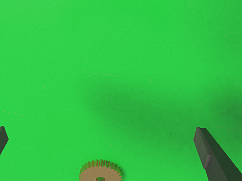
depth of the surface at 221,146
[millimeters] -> 260 millimeters
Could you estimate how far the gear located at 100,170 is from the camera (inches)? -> 10.7 inches
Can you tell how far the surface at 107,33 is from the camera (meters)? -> 0.190 meters
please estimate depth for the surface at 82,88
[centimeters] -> 22.0 centimeters
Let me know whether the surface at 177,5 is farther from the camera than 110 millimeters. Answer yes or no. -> Yes
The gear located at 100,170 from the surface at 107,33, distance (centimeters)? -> 16.4 centimeters
